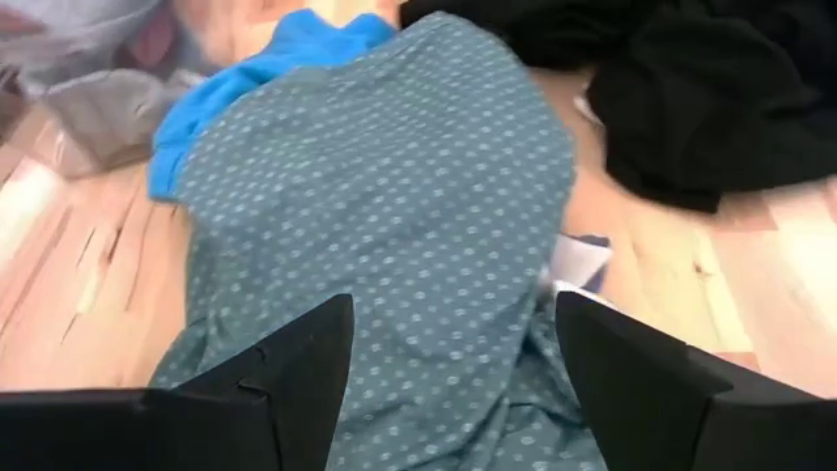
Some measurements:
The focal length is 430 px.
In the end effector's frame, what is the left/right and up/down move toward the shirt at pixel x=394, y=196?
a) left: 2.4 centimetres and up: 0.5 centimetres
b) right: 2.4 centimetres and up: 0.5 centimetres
a) left: 2.4 centimetres and up: 0.5 centimetres

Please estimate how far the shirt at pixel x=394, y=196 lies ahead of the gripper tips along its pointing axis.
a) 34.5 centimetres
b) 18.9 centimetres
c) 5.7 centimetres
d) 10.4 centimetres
d) 10.4 centimetres

